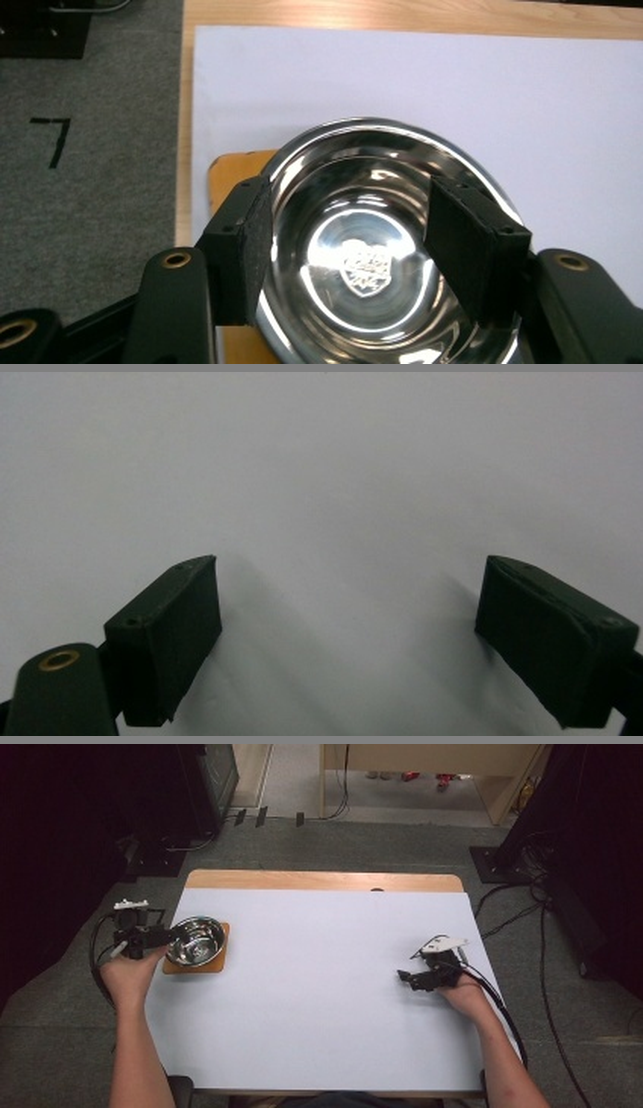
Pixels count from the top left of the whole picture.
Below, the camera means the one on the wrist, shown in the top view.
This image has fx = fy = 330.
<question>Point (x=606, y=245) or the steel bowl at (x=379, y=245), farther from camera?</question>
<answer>Point (x=606, y=245).</answer>
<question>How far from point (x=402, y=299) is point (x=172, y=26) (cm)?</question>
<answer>About 134.0 centimetres.</answer>
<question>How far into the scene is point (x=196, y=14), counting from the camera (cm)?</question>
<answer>About 29.1 centimetres.</answer>
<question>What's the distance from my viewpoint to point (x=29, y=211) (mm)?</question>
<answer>About 845 millimetres.</answer>
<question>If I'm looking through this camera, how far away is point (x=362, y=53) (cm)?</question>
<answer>About 27.5 centimetres.</answer>
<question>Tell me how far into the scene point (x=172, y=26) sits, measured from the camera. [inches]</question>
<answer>About 47.2 inches.</answer>
